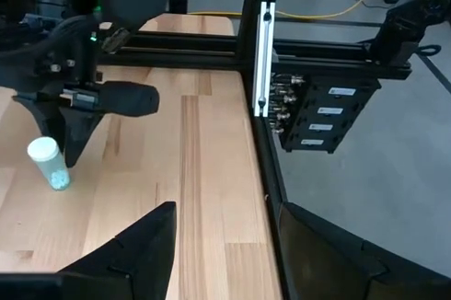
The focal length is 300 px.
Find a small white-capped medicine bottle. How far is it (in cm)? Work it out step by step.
Location: (45, 155)
Edge pixels: (40, 169), (63, 157)
Span in pixels = sqrt((63 - 40)^2 + (169 - 157)^2) = 26 px
True span: about 2.5 cm
Depth = focal length * true span / span in pixels = 300 * 2.5 / 26 = 28.8 cm
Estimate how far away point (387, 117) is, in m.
1.84
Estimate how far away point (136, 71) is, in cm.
47.5
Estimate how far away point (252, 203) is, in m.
0.34
